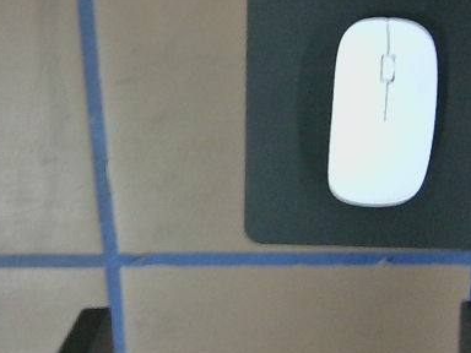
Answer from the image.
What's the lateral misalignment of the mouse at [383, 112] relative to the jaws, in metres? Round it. 0.07 m right
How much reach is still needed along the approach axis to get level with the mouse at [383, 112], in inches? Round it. 7 in
